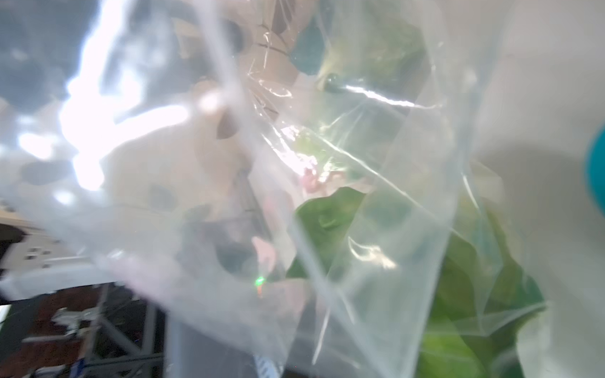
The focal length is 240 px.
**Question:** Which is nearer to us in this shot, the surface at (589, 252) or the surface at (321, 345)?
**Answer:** the surface at (321, 345)

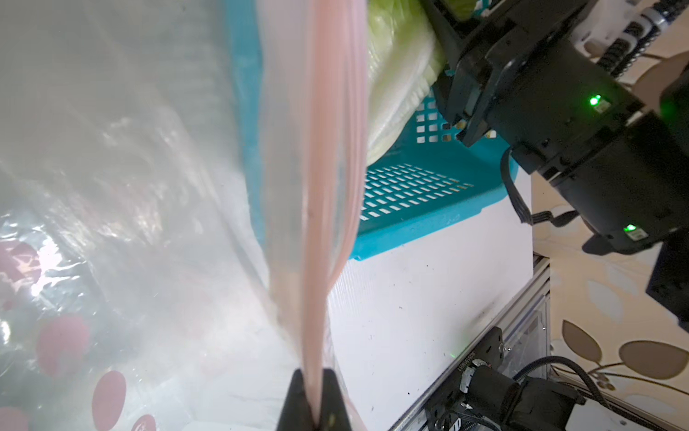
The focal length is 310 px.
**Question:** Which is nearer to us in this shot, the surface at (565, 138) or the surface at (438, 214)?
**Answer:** the surface at (565, 138)

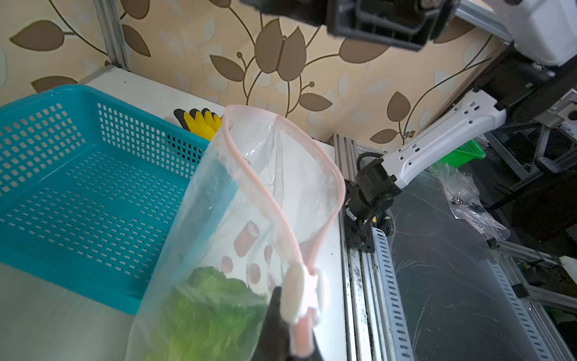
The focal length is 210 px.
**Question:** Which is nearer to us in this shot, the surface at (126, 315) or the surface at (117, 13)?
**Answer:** the surface at (126, 315)

